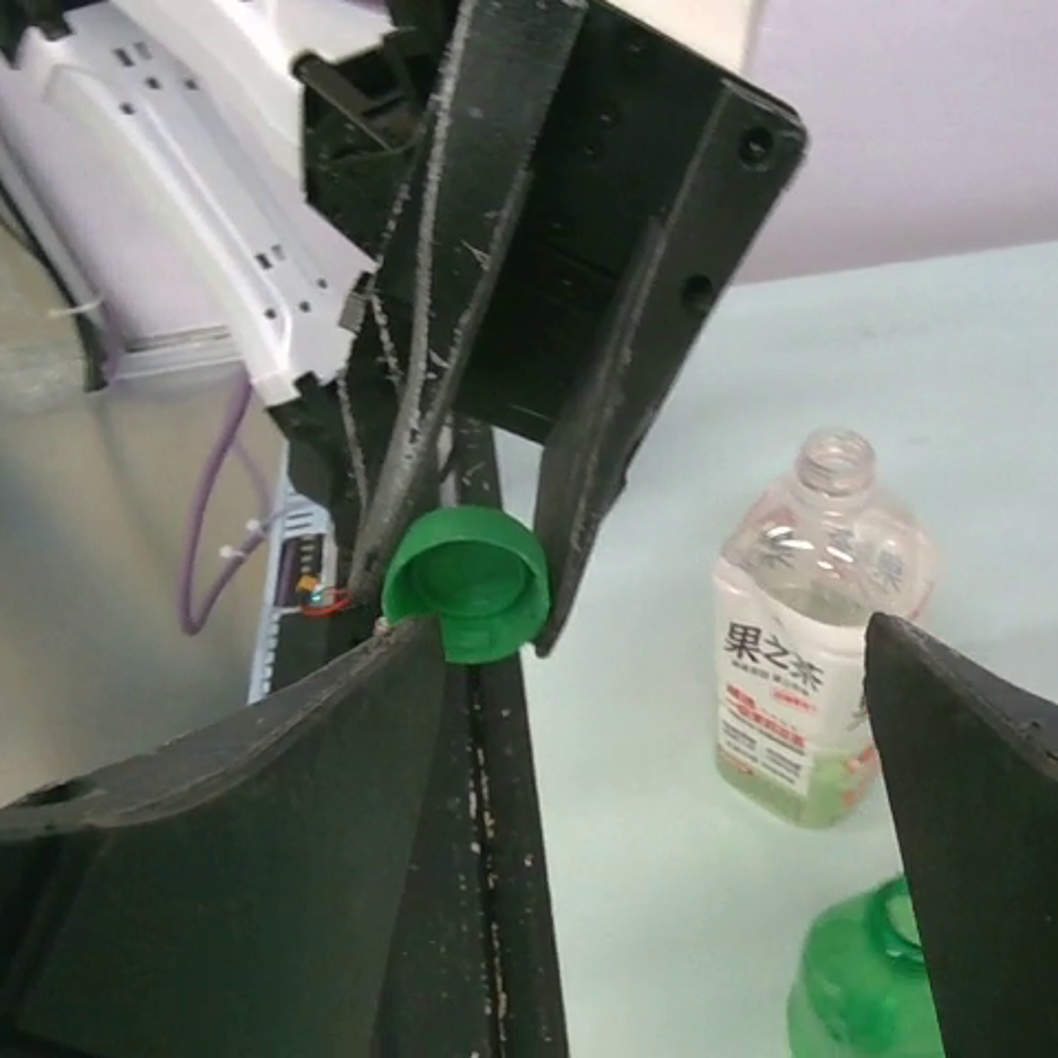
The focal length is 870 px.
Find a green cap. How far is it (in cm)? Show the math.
Pixel: (468, 567)
Edges: (403, 537), (539, 627)
Span in the image = √((539 − 403)² + (627 − 537)²) = 163 px
Real span ≈ 3.1 cm
Distance from the camera = focal length × real span ÷ span in the image = 870 × 3.1 ÷ 163 = 16.5 cm
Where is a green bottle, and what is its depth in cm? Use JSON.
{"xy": [860, 997], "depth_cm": 28.3}
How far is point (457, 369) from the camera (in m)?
0.170
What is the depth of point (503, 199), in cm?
16.8
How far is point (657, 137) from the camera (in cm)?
18.5
